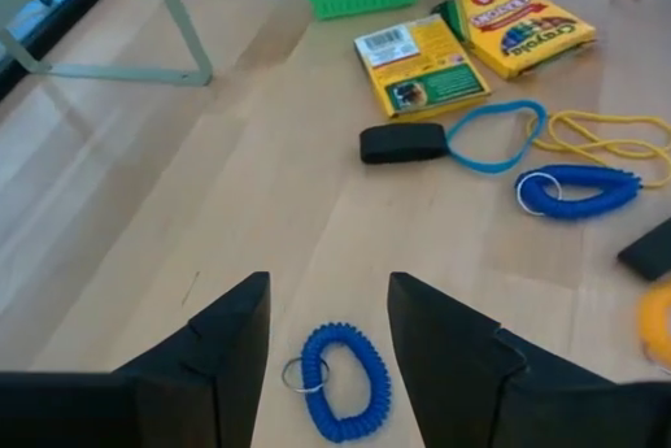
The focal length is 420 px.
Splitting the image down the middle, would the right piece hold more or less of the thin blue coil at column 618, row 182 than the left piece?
more
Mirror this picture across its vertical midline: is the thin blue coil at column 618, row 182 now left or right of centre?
left
